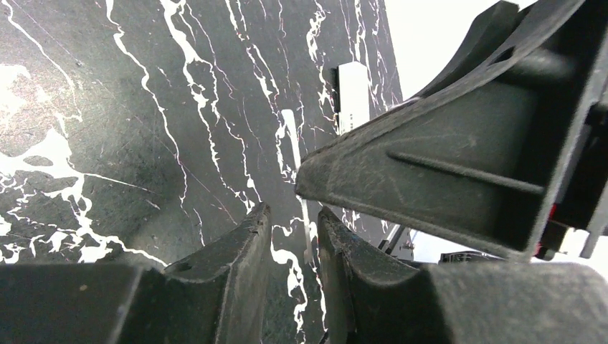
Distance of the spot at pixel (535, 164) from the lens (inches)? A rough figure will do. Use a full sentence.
Along the camera's viewing axis, the spot at pixel (535, 164) is 4 inches out.
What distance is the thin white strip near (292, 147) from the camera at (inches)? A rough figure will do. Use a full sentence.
The thin white strip near (292, 147) has a depth from the camera of 11 inches.
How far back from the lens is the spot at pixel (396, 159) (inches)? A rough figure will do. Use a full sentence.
The distance from the camera to the spot at pixel (396, 159) is 4 inches.
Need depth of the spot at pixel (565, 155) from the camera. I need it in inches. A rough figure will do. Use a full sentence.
The camera's distance to the spot at pixel (565, 155) comes out to 4 inches.
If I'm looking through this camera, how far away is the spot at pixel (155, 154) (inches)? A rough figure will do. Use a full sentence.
The spot at pixel (155, 154) appears at a camera distance of 7 inches.
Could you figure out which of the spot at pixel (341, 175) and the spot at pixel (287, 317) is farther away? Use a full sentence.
In terms of distance to the camera, between the spot at pixel (341, 175) and the spot at pixel (287, 317) the larger belongs to the spot at pixel (287, 317).
